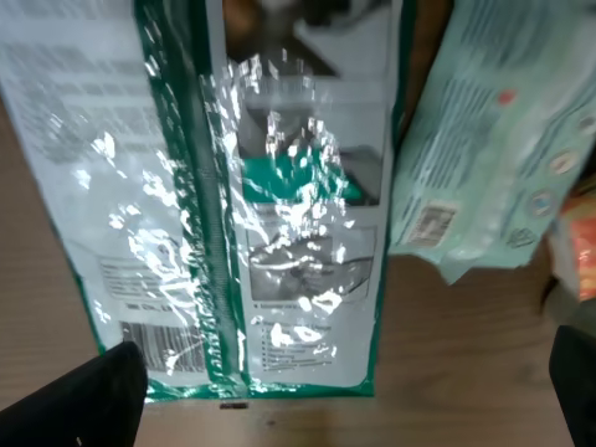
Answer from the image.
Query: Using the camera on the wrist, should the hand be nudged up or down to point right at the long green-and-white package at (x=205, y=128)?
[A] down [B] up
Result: [B] up
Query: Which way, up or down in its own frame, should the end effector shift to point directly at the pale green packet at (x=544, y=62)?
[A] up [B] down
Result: [A] up
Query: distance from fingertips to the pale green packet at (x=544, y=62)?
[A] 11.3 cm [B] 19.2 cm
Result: [A] 11.3 cm
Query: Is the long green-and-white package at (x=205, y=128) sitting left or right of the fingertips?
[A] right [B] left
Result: [B] left
